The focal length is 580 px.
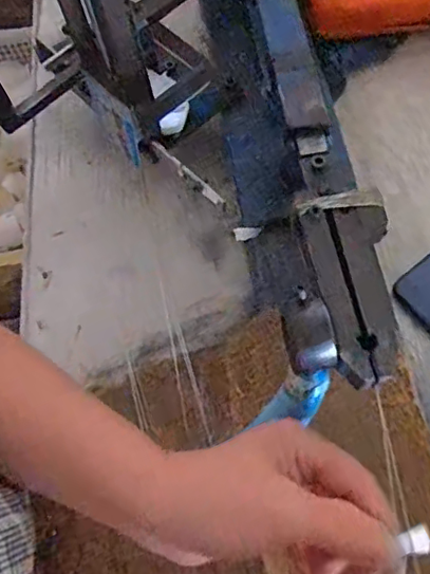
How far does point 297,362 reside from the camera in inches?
13.04

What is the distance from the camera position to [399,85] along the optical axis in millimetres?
557

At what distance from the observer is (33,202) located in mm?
548

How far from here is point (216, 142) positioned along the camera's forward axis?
1.698 ft

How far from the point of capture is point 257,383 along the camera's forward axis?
0.432 meters

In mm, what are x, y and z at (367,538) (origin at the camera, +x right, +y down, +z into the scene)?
(73, 114, 295)

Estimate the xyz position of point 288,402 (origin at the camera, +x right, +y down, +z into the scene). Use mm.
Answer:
(44, 63, 354)

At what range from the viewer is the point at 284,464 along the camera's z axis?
1.015ft

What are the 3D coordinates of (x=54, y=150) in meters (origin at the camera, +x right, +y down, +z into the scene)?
(-0.152, -0.133, 0.552)

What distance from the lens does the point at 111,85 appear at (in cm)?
48.1

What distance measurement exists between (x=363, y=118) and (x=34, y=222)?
0.328 meters

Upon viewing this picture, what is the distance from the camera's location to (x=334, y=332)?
0.319 meters

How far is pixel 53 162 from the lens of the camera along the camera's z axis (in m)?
0.552
